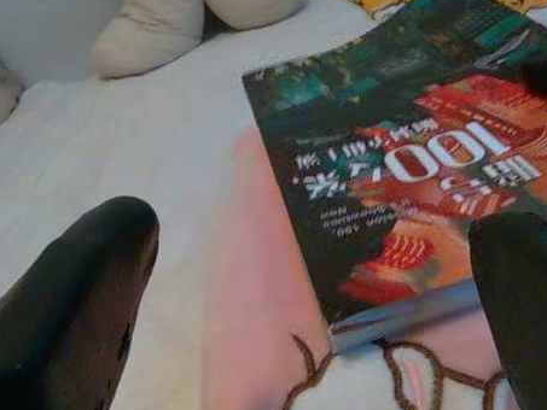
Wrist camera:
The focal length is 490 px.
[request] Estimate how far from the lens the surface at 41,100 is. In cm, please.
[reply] 101.3 centimeters
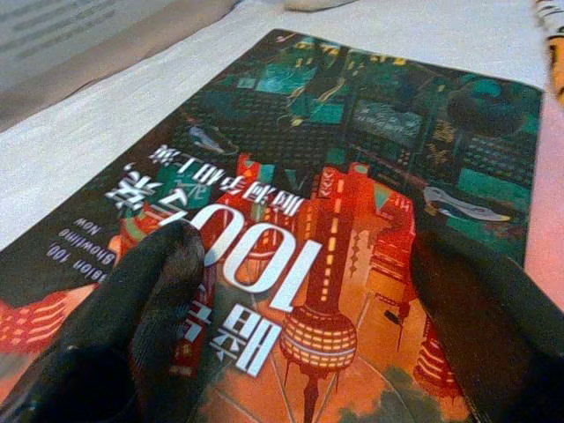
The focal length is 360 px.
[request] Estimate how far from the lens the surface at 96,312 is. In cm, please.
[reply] 6.2 centimeters
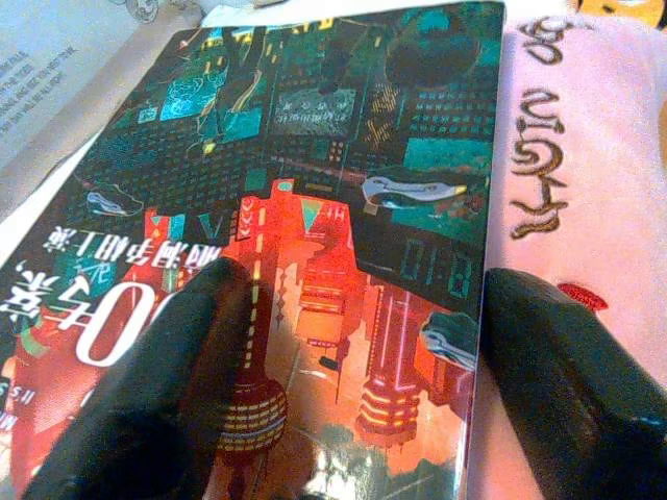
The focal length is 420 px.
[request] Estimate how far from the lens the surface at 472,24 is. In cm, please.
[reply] 13.2 centimeters
